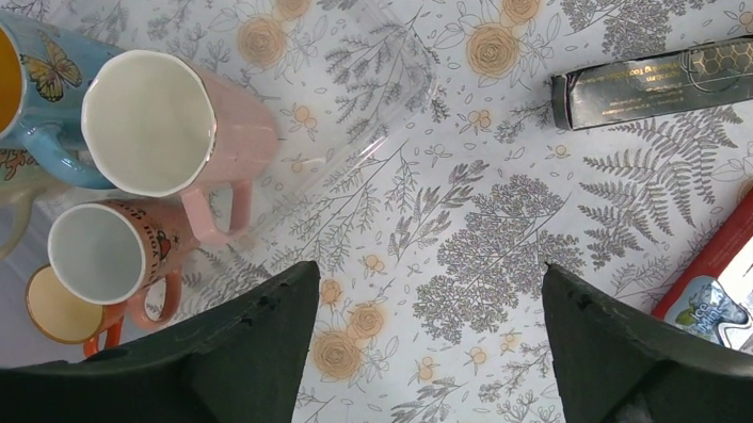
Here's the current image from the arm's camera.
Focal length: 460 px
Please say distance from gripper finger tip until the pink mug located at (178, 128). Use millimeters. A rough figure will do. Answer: 279 mm.
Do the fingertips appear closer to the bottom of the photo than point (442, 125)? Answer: Yes.
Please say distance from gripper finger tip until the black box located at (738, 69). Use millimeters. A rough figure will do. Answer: 273 mm.
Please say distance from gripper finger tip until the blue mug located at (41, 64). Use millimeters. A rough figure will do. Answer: 284 mm.
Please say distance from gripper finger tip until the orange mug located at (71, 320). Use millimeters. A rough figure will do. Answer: 346 mm.
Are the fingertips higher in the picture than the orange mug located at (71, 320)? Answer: Yes.
